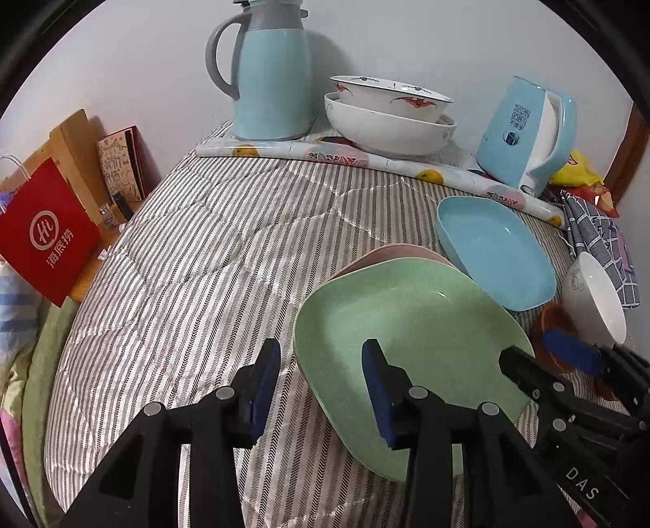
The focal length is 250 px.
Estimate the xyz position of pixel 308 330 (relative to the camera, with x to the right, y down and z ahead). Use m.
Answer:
(-0.008, 0.030, 0.155)

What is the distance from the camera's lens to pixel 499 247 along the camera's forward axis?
227mm

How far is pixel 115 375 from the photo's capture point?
143 mm

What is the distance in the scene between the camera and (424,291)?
0.591 feet

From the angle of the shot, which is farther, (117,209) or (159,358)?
(117,209)

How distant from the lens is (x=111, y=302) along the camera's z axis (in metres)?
0.178

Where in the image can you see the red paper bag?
(49, 236)

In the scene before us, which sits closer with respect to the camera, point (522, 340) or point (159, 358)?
point (522, 340)

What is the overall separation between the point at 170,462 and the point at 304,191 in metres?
0.266

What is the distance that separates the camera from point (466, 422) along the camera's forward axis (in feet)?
0.199

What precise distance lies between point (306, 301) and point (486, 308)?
132 millimetres

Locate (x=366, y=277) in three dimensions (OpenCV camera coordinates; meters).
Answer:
(0.031, -0.004, 0.173)

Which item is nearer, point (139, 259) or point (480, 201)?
point (139, 259)

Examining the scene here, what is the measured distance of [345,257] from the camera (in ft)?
0.704

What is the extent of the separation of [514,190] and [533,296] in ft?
0.568

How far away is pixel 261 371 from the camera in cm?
8.6

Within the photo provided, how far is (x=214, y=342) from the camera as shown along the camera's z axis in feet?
0.551

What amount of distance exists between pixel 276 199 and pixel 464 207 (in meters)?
0.209
